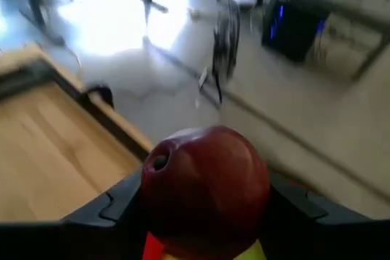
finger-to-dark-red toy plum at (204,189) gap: 3.8 centimeters.
